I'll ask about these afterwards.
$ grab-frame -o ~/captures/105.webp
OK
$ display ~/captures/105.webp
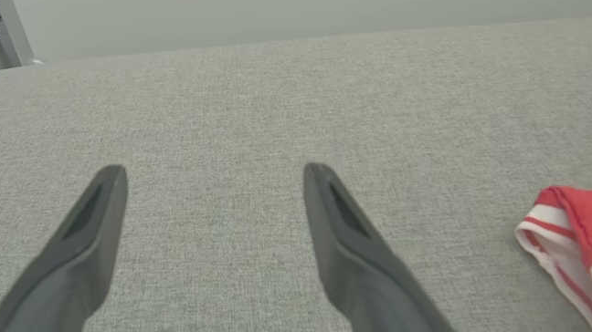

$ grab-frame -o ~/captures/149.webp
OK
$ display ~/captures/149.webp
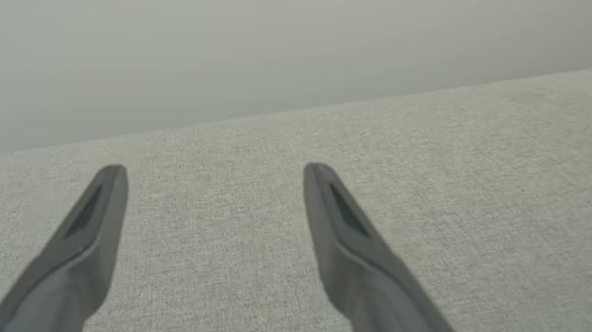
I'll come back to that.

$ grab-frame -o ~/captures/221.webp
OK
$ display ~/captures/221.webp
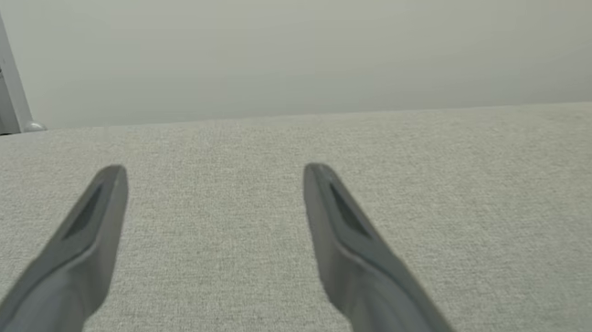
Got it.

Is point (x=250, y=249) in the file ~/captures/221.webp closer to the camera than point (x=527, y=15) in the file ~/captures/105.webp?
yes

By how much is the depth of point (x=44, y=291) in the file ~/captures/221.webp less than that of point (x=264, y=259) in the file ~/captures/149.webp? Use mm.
202 mm

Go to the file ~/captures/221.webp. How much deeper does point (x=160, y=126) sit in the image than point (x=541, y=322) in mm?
approx. 209 mm

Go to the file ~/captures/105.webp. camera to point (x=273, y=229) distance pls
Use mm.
approx. 236 mm

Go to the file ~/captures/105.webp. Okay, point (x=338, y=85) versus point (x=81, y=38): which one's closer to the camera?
point (x=338, y=85)

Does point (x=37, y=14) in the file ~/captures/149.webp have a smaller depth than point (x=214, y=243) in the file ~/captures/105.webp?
no

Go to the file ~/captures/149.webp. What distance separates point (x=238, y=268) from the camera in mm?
approx. 261 mm

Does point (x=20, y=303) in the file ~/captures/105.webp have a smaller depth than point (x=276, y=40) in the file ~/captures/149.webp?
yes

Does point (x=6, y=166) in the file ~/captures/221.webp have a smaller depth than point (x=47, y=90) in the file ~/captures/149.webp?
yes

